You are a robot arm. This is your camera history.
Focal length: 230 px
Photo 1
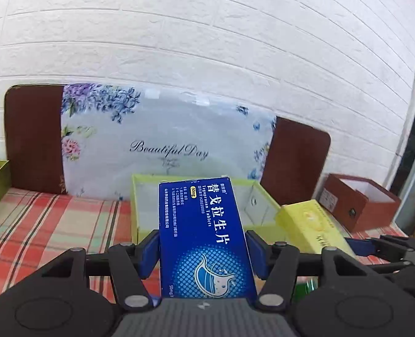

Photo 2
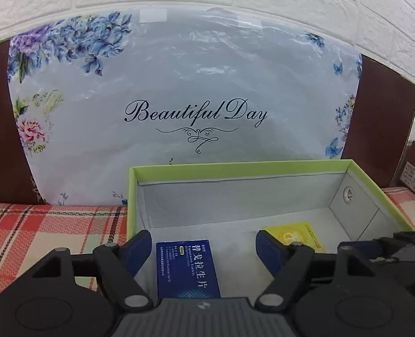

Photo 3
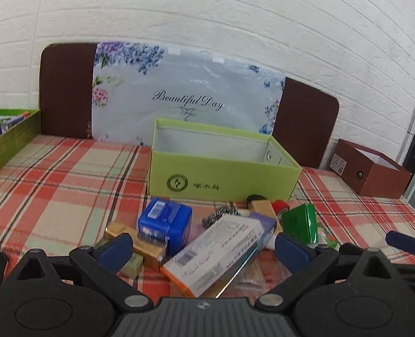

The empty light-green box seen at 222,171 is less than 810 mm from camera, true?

Yes.

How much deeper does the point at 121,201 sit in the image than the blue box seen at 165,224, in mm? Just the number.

94

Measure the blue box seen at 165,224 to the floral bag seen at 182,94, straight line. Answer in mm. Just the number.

365

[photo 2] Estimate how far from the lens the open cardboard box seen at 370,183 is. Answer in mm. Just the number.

233

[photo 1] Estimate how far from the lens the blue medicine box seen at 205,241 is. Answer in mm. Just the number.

126

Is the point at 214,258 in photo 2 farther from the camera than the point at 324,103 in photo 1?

No.

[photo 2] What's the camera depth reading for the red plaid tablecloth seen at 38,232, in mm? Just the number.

234

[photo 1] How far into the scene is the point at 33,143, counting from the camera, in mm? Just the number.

401

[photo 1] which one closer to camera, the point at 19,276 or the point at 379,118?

point at 19,276

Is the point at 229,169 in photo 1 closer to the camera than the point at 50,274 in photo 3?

No.

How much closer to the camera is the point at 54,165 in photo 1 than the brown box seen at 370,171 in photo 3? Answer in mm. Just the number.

92

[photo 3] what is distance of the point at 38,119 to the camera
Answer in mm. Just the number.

482

